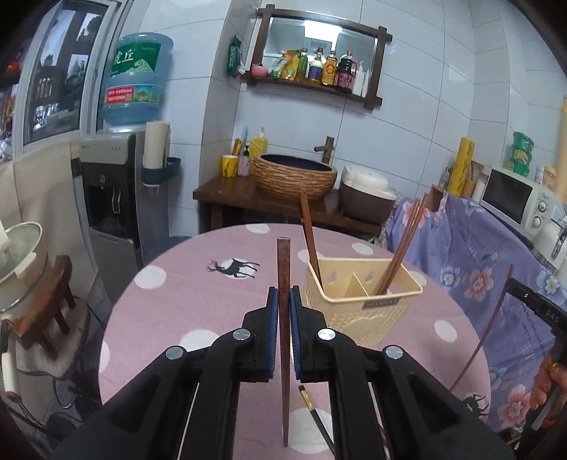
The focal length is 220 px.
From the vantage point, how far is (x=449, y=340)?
330 millimetres

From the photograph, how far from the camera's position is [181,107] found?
2.367 ft

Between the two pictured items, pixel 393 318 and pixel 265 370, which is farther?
pixel 393 318

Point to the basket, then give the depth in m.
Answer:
(365, 301), 0.206 m

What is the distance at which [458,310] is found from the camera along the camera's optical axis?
1.371ft

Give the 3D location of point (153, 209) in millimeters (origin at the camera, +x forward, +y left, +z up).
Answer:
(812, 561, 121)

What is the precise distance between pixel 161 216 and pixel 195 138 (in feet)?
1.288

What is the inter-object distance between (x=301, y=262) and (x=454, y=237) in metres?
0.915

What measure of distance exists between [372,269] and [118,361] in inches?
15.39

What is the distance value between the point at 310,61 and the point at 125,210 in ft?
3.686

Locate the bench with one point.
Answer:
(48,300)

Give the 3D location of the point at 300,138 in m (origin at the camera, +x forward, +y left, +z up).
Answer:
(1.128, -0.093, 0.554)

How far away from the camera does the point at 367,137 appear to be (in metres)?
1.087

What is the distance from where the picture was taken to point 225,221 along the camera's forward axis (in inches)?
36.63

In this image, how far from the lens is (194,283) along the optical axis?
0.389 m

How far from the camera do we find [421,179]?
1156 millimetres

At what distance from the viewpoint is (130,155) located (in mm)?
567

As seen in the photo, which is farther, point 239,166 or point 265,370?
point 239,166

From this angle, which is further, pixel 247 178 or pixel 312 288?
pixel 247 178
